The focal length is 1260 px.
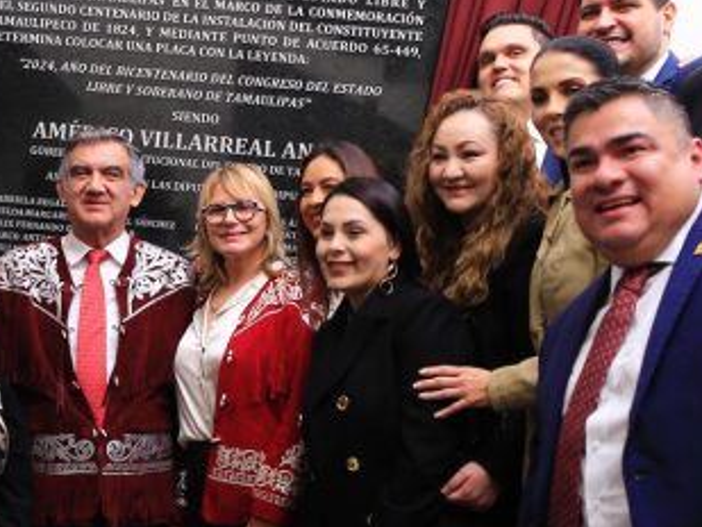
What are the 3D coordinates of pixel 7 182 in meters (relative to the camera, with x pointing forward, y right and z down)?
(3.46, -0.96, -0.23)

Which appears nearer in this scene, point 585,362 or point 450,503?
point 585,362

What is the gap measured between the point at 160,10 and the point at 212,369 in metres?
1.13

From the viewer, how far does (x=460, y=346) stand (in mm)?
2616

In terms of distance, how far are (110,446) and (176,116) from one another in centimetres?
103

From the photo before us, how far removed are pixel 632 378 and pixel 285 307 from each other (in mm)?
1120

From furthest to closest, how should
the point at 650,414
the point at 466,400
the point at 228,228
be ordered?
the point at 228,228
the point at 466,400
the point at 650,414

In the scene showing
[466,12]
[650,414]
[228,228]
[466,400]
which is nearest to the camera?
[650,414]

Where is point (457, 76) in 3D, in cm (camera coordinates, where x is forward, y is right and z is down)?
(358, 29, -51)

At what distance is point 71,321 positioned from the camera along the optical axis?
3.00 metres

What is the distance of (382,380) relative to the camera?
2.66 meters

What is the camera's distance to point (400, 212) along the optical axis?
2744mm

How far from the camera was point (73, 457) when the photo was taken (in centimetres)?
293

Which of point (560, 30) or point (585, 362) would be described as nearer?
point (585, 362)

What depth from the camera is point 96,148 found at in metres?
3.04

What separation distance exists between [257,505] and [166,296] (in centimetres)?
56

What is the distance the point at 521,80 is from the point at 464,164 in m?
0.55

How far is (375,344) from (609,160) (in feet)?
2.73

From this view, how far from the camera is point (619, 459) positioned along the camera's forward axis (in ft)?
6.48

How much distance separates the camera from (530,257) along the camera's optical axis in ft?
8.82

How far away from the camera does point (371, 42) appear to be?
3595mm

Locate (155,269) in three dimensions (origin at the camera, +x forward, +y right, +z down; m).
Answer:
(3.08, -0.48, 0.01)

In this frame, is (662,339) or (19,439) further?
(19,439)
